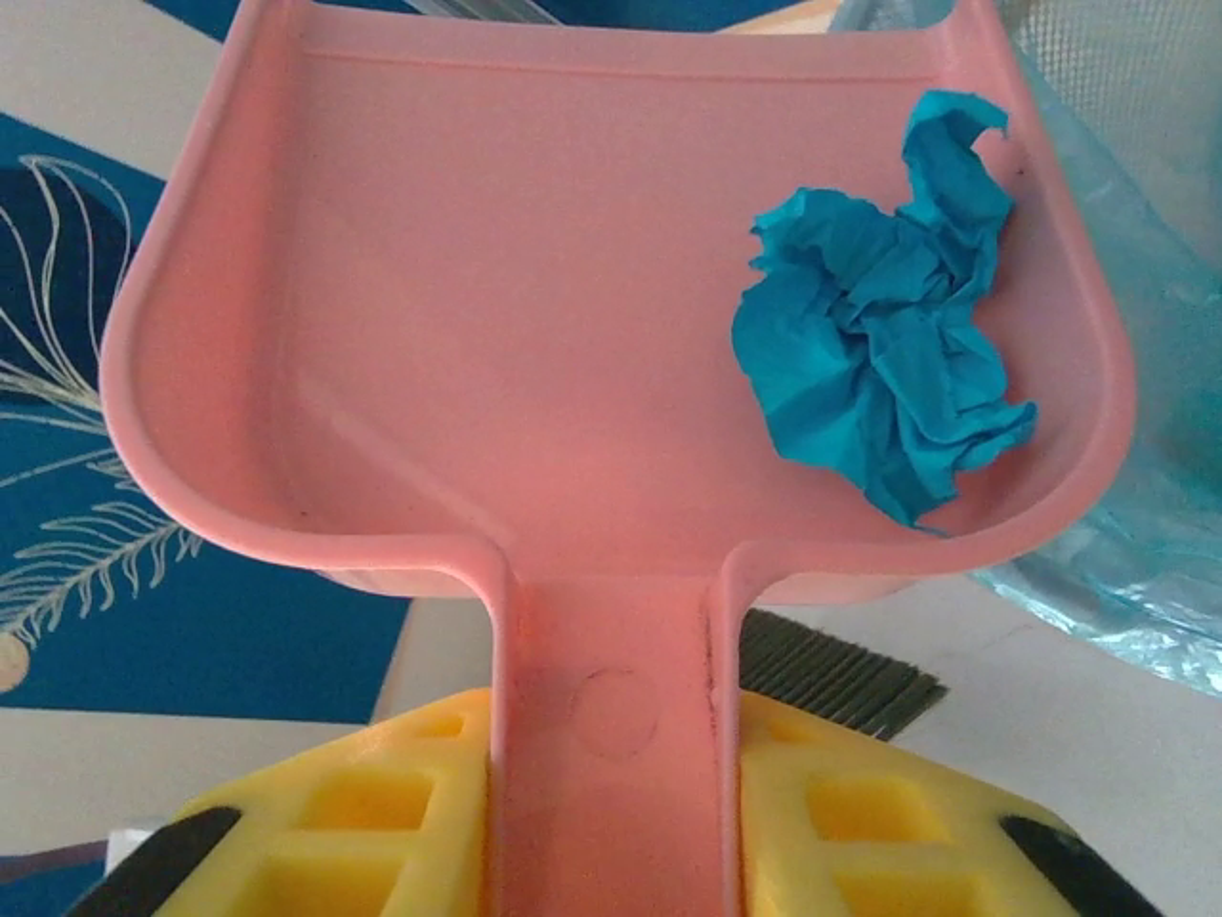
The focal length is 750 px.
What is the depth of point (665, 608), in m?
0.081
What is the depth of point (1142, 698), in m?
0.362
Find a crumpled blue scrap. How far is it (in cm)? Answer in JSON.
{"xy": [883, 363], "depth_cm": 11.9}
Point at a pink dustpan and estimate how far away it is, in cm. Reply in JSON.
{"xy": [556, 325], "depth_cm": 13.3}
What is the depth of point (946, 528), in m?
0.118
